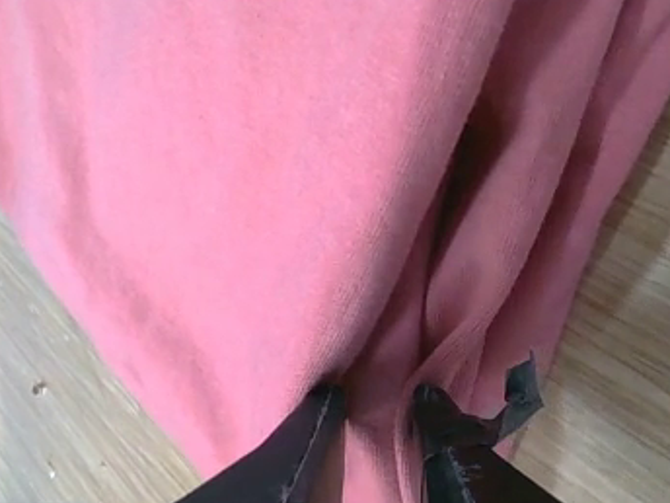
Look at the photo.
the spot at (561, 260) depth from viewpoint (millimetres)	137
the spot at (96, 330) camera range (millimetres)	239
3D dist the spot at (96, 330) to the spot at (561, 260) (millimetres)	155
